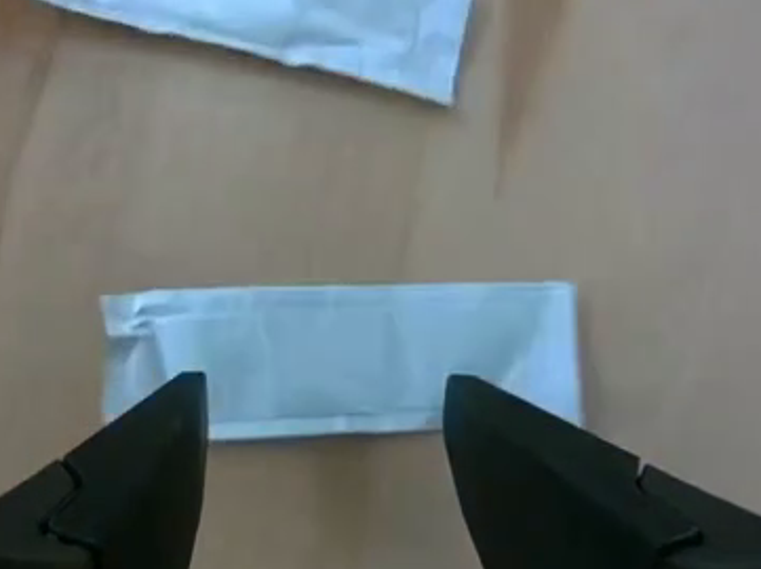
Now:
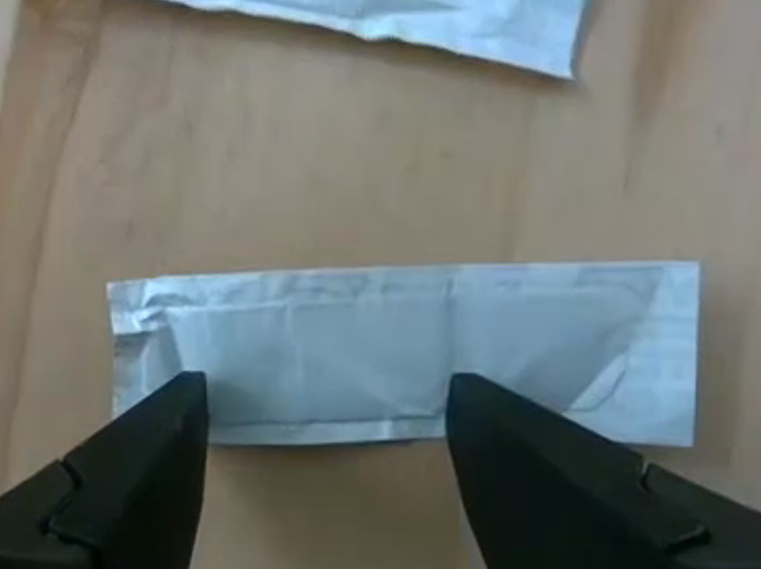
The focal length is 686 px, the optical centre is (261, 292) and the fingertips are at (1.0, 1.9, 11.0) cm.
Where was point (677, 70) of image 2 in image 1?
[532, 105]
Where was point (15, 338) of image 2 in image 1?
out of view
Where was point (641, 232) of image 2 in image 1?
[511, 239]
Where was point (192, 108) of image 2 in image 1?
[137, 119]
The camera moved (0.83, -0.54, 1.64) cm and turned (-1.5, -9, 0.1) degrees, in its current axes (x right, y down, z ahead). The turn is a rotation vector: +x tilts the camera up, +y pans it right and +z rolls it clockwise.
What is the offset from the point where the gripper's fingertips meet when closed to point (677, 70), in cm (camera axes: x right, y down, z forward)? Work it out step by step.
In image 1: (532, 105)
Lens distortion: small
With the camera's turn undone = (532, 105) rotated by (1.5, 9, -0.1) degrees = (668, 69)
Shift in x = 668 - 677 = -9 px, too small to triangulate
Depth by eye ≈ 10.8 cm
Right of the camera = (x - centre x) × depth / focal length = (677 - 261) × 10.8 / 686 = 6.5 cm
Down from the camera = (y - centre y) × depth / focal length = (70 - 292) × 10.8 / 686 = -3.5 cm
From the fingertips = (right, down, depth) - fingertips = (6.5, -3.5, 10.8) - (1.0, 1.9, 11.0) = (5.5, -5.4, -0.2) cm
Between the fingers? no
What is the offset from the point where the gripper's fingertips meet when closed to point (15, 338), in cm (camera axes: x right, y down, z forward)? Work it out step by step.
In image 1: out of view, so can't triangulate
Depth by eye ≈ 11.2 cm
Right of the camera = (x - centre x) × depth / focal length = (15 - 261) × 11.2 / 686 = -4.0 cm
Down from the camera = (y - centre y) × depth / focal length = (338 - 292) × 11.2 / 686 = 0.8 cm
From the fingertips = (right, down, depth) - fingertips = (-4.0, 0.8, 11.2) - (1.0, 1.9, 11.0) = (-5.0, -1.1, 0.2) cm
Between the fingers? no
